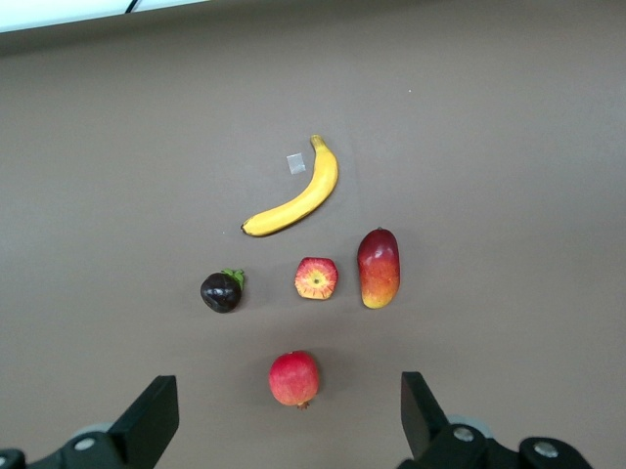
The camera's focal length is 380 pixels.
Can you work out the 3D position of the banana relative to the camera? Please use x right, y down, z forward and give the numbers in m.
(-0.025, -0.064, 0.579)

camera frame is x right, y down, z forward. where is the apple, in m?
(0.001, 0.060, 0.557)

